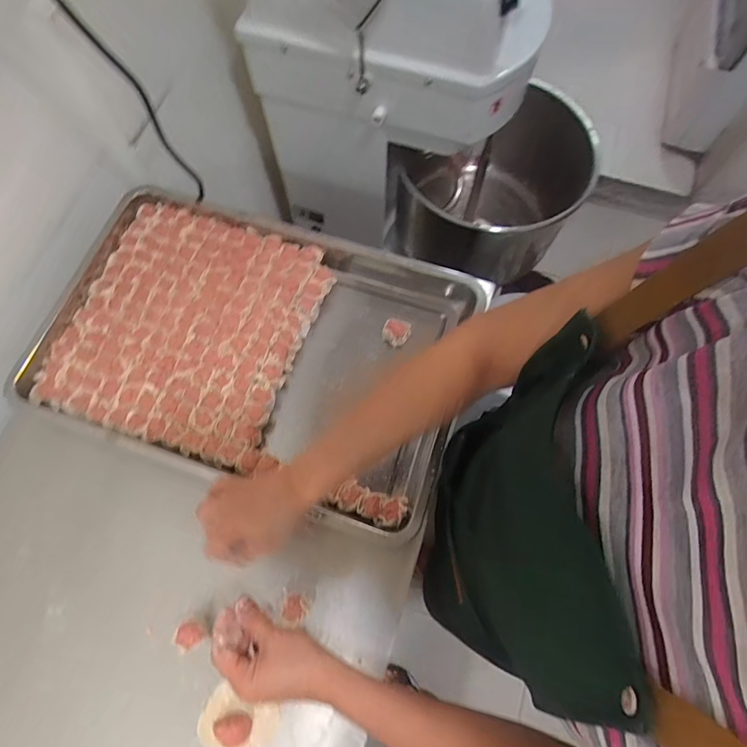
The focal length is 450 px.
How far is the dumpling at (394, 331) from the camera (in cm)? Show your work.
Edge pixels: (395, 318), (395, 348)
Physical size ≈ 4.4 cm
Size in pixels = 348 − 318 = 30 px
Distance = focal length × physical size ÷ size in pixels = 450 × 4.4 ÷ 30 = 66.0 cm
